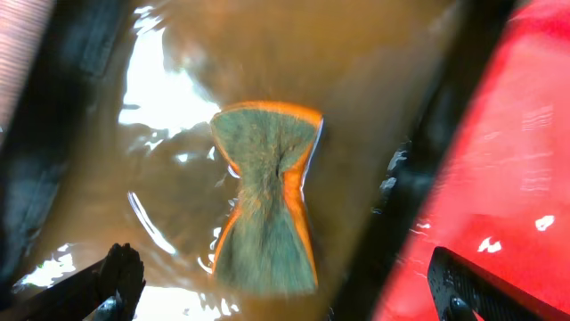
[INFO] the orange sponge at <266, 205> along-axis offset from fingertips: 4.0 cm
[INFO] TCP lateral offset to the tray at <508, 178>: right by 12.9 cm
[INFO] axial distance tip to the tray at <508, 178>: 7.3 cm
